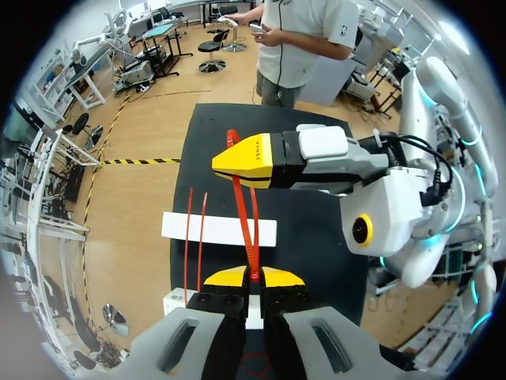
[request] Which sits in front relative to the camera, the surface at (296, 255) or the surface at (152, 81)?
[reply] the surface at (296, 255)
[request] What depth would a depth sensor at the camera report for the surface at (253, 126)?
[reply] 58.5cm
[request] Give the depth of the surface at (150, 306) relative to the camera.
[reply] 97.3cm
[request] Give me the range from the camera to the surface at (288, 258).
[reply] 47.9cm
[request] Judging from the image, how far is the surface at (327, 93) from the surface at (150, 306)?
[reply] 275.4cm
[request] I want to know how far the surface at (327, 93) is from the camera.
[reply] 149.8cm
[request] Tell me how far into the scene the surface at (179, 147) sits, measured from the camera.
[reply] 135.9cm
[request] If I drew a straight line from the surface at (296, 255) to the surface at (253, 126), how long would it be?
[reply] 47.2cm
